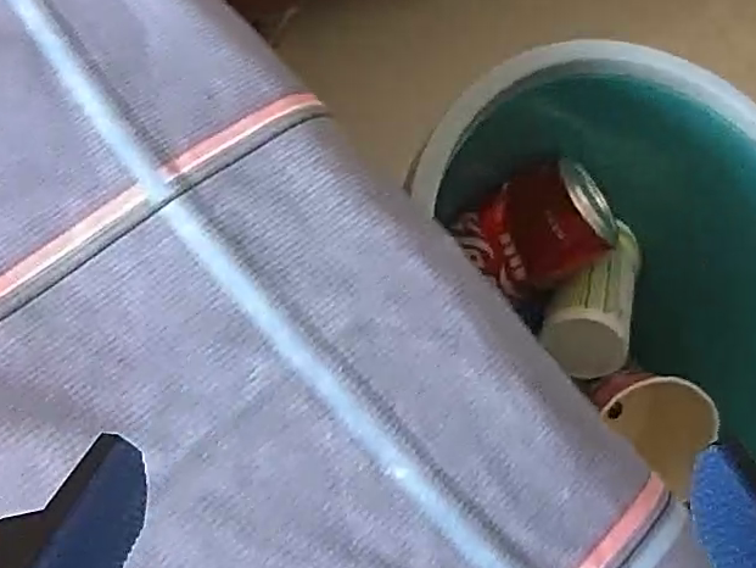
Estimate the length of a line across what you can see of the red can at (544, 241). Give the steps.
Actual size ≈ 6.0 cm
Edge pixels: (507, 181), (568, 278)
Size in pixels = √((568 - 507)² + (278 - 181)²) = 115 px
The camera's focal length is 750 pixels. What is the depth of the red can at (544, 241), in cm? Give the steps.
Distance from the camera = focal length × actual size / size in pixels = 750 × 6.0 / 115 = 39.1 cm
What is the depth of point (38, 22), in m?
0.194
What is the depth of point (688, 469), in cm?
34.1
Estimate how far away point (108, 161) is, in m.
0.183
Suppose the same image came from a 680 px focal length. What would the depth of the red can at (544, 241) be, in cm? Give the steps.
Distance from the camera = focal length × actual size / size in pixels = 680 × 6.0 / 115 = 35.5 cm
